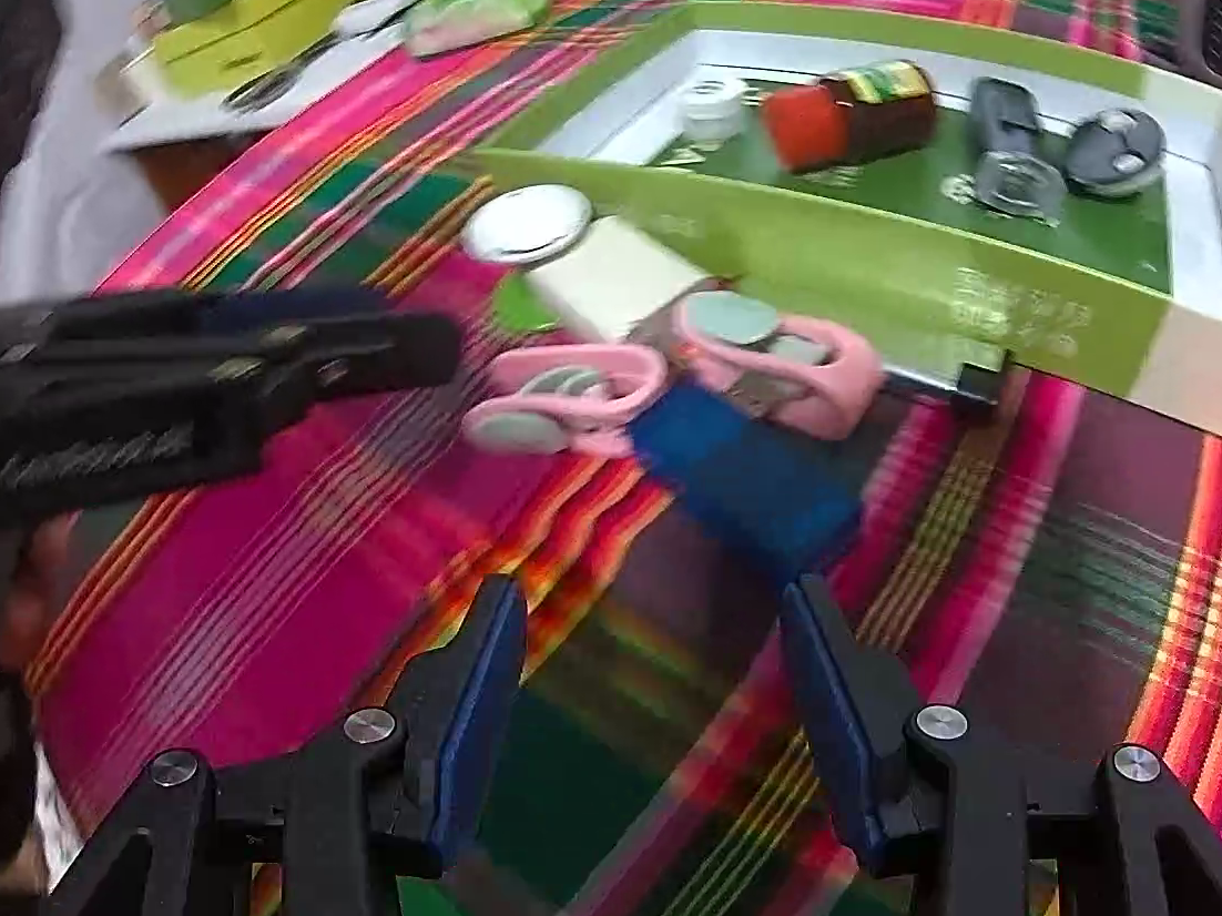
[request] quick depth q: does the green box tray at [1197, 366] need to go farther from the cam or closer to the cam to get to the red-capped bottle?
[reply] farther
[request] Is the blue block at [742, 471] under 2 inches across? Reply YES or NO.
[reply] YES
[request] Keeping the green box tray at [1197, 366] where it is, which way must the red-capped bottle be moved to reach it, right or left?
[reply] right
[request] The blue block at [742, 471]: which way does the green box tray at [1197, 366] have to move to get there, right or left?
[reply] left
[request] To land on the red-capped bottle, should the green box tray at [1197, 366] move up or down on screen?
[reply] up
